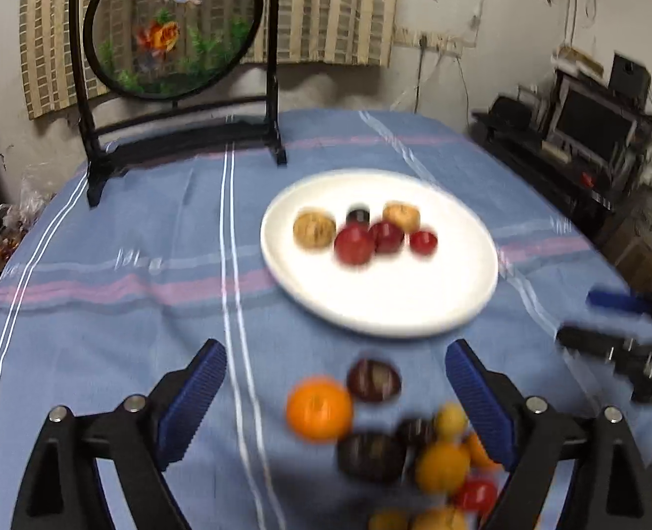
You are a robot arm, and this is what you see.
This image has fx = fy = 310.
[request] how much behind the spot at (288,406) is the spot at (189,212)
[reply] 7.3 inches.
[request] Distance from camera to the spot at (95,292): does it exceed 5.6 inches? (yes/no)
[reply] Yes.
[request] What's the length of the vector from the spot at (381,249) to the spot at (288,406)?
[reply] 7.4 inches.
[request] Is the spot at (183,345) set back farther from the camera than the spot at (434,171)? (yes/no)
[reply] No.
